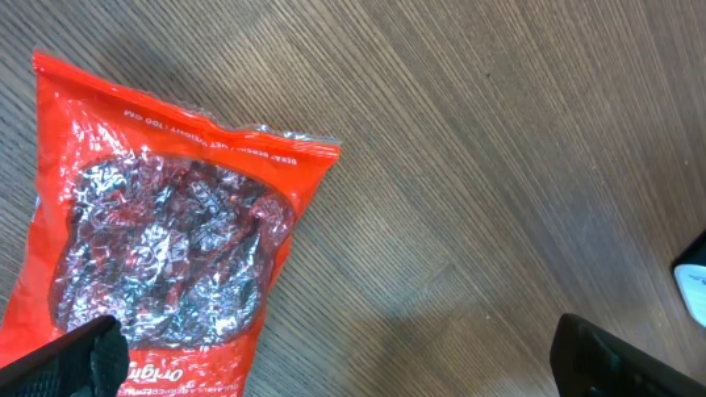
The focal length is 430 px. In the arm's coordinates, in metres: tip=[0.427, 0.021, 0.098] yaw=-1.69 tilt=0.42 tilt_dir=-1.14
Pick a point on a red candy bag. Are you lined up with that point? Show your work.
Red candy bag: pixel (174, 193)
Spot straight below the gripper: (263, 225)
Error right in the picture ≈ -0.032 m
Error up in the picture ≈ 0.016 m
Picture right, in the arm's axes = (cos(yaw), sin(yaw)) = (cos(-1.69), sin(-1.69)) = (-0.119, -0.993)
Picture up, in the arm's axes = (-sin(yaw), cos(yaw)) = (0.993, -0.119)
Move = error right × picture right + error up × picture up = -0.032 × (-0.119, -0.993) + 0.016 × (0.993, -0.119) = (0.020, 0.030) m
Goal = tip + move = (0.427, 0.021) + (0.020, 0.030) = (0.447, 0.051) m
Length of the move = √(0.020² + 0.030²) = 0.036 m
Lined up (within 0.02 m)? 0.036 ≥ 0.02, so no
